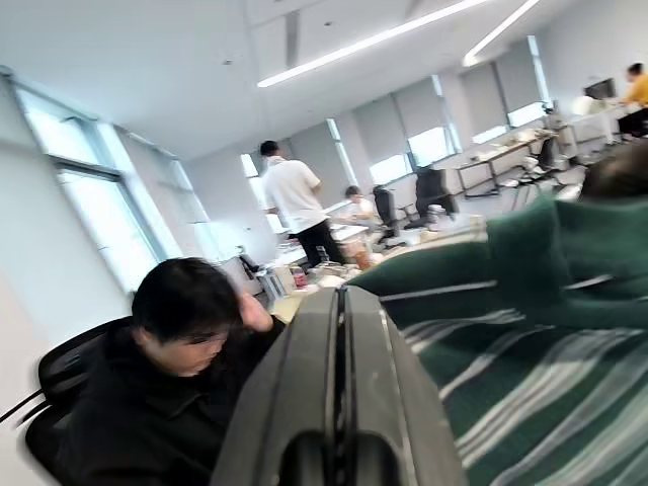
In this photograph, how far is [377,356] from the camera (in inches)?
2.49

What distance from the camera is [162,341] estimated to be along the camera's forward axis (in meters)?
0.51

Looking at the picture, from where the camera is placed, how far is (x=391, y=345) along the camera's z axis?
0.217 ft

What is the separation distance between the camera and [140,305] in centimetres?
51.1

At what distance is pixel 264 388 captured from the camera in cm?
6.0

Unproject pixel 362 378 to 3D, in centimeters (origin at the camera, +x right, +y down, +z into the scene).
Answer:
(0.6, 2.3, 6.0)

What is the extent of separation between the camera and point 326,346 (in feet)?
0.22

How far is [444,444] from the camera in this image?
2.08 inches

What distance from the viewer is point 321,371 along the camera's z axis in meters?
0.06

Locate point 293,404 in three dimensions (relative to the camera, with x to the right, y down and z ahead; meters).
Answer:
(-0.007, 0.027, 0.057)

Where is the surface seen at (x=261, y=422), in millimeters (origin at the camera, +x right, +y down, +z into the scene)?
(-12, 29, 55)

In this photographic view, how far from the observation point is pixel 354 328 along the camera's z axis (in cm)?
6.9
